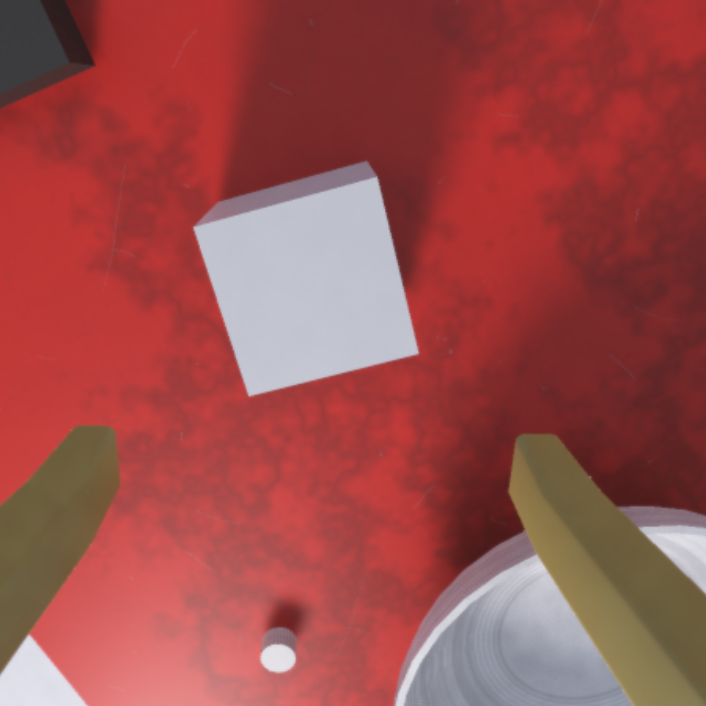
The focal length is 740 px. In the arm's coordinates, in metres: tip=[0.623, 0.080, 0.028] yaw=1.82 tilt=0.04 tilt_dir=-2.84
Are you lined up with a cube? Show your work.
Cube: at (307, 279)
Spot straight below the gripper: (318, 335)
Error right in the picture ≈ -0.004 m
Error up in the picture ≈ 0.018 m
Picture right, in the arm's axes = (cos(yaw), sin(yaw)) = (cos(1.82), sin(1.82)) = (-0.247, 0.969)
Picture up, in the arm's axes = (-sin(yaw), cos(yaw)) = (-0.969, -0.247)
Move = error right * picture right + error up * picture up = -0.004 * (-0.247, 0.969) + 0.018 * (-0.969, -0.247) = (-0.016, -0.008) m
New position = tip + move = (0.623, 0.080) + (-0.016, -0.008) = (0.607, 0.072) m
Distance to move = sqrt((-0.016)^2 + (-0.008)^2) = 0.018 m
Lined up (within 0.02 m)? 0.018 < 0.02, so yes
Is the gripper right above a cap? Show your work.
Cap: at (279, 650)
Spot straight below the gripper: (318, 335)
Error right in the picture ≈ -0.014 m
Error up in the picture ≈ -0.161 m
Picture right, in the arm's axes = (cos(yaw), sin(yaw)) = (cos(1.82), sin(1.82)) = (-0.247, 0.969)
Picture up, in the arm's axes = (-sin(yaw), cos(yaw)) = (-0.969, -0.247)
Move = error right * picture right + error up * picture up = -0.014 * (-0.247, 0.969) + (-0.161) * (-0.969, -0.247) = (0.159, 0.026) m
New position = tip + move = (0.623, 0.080) + (0.159, 0.026) = (0.782, 0.106) m
Distance to move = sqrt(0.159^2 + 0.026^2) = 0.161 m
Lined up (within 0.02 m)? 0.161 >= 0.02, so no
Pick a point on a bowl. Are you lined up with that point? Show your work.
Bowl: at (551, 667)
Spot straight below the gripper: (318, 335)
Error right in the picture ≈ 0.111 m
Error up in the picture ≈ -0.174 m
Picture right, in the arm's axes = (cos(yaw), sin(yaw)) = (cos(1.82), sin(1.82)) = (-0.247, 0.969)
Picture up, in the arm's axes = (-sin(yaw), cos(yaw)) = (-0.969, -0.247)
Move = error right * picture right + error up * picture up = 0.111 * (-0.247, 0.969) + (-0.174) * (-0.969, -0.247) = (0.141, 0.151) m
New position = tip + move = (0.623, 0.080) + (0.141, 0.151) = (0.764, 0.231) m
Distance to move = sqrt(0.141^2 + 0.151^2) = 0.207 m
Lined up (within 0.02 m)? 0.207 >= 0.02, so no
